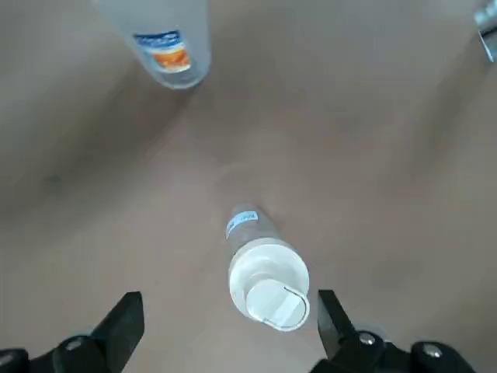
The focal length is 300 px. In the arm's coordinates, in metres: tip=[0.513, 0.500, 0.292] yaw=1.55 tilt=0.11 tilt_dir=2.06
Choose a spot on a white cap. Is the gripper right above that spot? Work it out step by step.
White cap: pixel (269, 293)
Spot straight below the gripper: (226, 213)
Error right in the image ≈ 0.023 m
Error up in the image ≈ -0.013 m
Image right, in the arm's axes = (cos(yaw), sin(yaw)) = (cos(1.55), sin(1.55)) = (0.021, 1.000)
Image up, in the arm's axes = (-sin(yaw), cos(yaw)) = (-1.000, 0.021)
Move = error right × image right + error up × image up = 0.023 × (0.021, 1.000) + (-0.013) × (-1.000, 0.021) = (0.013, 0.023) m
Goal = tip + move = (0.513, 0.500) + (0.013, 0.023) = (0.526, 0.523) m
Distance to move = √(0.013² + 0.023²) = 0.026 m
Lined up (within 0.02 m)? 0.026 ≥ 0.02, so no
